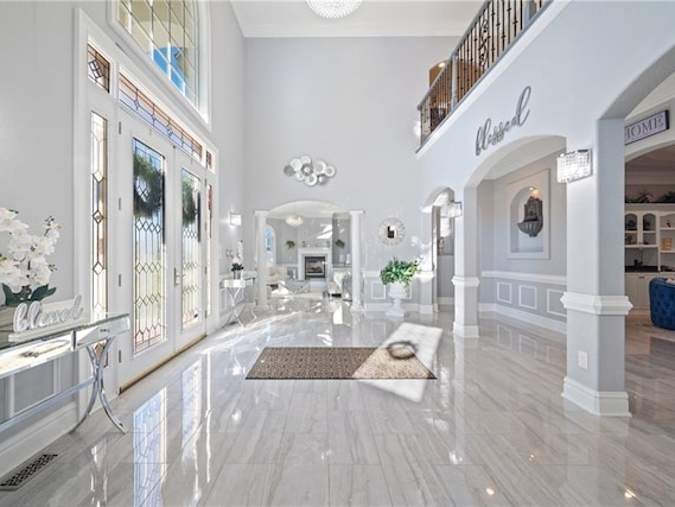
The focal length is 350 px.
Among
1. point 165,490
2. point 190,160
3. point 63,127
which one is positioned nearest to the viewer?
point 165,490

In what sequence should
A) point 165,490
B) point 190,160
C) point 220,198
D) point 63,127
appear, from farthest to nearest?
point 220,198, point 190,160, point 63,127, point 165,490

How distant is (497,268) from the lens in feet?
24.7

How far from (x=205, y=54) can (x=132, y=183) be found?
3.16 metres

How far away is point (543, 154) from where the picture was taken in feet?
18.8

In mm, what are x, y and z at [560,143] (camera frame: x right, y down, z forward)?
(3080, -1530, 5036)

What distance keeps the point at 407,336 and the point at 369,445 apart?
10.5ft

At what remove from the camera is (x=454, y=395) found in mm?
3057

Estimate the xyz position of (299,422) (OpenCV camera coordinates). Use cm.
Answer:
(-28, 121, 252)

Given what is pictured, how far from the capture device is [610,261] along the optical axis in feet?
8.91

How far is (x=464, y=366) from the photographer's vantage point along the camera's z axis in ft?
12.7

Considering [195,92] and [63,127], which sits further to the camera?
[195,92]

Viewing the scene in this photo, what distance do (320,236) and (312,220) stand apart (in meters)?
0.75

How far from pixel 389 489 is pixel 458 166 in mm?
4540

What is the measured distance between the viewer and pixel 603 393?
2722 mm

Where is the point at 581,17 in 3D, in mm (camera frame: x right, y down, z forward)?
(1874, -1818, 2804)

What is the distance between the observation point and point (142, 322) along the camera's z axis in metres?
3.45

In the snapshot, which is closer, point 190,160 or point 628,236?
point 190,160

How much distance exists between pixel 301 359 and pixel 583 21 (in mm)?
3981

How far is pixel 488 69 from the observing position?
420cm

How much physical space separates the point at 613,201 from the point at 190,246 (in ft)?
14.7

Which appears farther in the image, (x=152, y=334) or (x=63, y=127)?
(x=152, y=334)

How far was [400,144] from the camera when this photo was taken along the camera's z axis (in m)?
7.72
